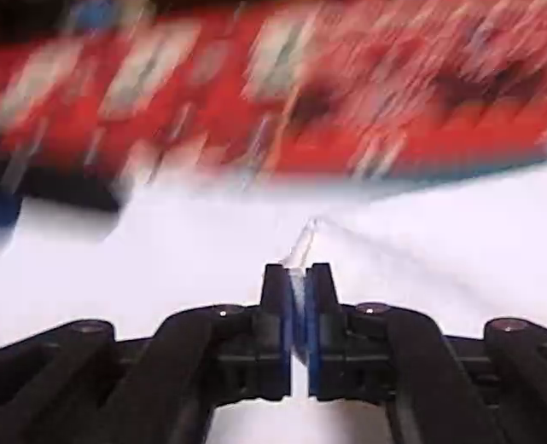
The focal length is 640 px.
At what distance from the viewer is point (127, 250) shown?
13.55 inches

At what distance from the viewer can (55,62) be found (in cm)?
61.9

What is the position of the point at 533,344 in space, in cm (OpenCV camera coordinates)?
(3.7, 1.9, 8.5)

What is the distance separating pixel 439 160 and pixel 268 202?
0.102 m

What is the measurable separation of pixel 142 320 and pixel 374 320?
0.719 ft

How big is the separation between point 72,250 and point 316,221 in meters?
0.143

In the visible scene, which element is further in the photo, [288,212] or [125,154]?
[125,154]

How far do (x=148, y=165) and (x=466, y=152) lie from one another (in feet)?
0.693

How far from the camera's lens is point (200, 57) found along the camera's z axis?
0.543 metres

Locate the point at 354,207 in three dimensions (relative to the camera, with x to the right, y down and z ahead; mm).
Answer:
(41, -7, 323)

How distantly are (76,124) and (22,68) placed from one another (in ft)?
0.617

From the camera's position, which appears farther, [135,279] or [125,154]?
[125,154]

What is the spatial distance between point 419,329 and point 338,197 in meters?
0.250

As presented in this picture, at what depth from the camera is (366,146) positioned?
387 mm

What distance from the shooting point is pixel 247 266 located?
31.3 centimetres

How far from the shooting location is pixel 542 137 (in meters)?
0.346

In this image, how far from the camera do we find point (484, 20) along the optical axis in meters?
0.472

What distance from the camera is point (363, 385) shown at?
0.094 metres

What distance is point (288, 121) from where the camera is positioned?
431 millimetres

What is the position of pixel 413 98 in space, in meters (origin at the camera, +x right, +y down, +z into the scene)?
(0.094, -0.082, 0.414)

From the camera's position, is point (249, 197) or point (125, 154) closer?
point (249, 197)
